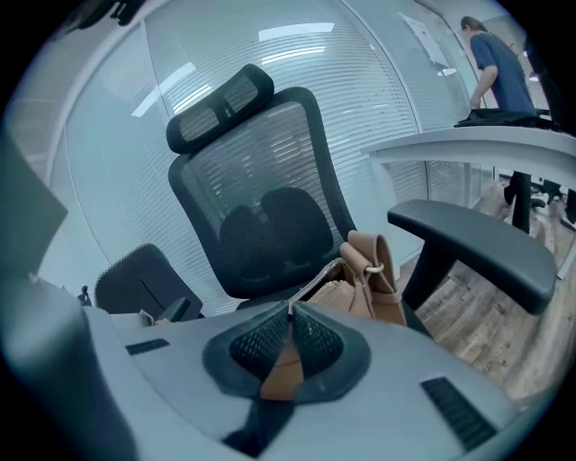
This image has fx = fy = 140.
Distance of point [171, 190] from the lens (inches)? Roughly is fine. 19 inches
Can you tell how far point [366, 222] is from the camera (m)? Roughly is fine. 0.58 metres
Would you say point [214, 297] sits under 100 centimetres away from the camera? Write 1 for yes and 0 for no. 1
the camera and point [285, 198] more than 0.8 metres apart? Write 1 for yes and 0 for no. 0
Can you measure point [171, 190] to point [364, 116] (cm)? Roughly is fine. 89 centimetres
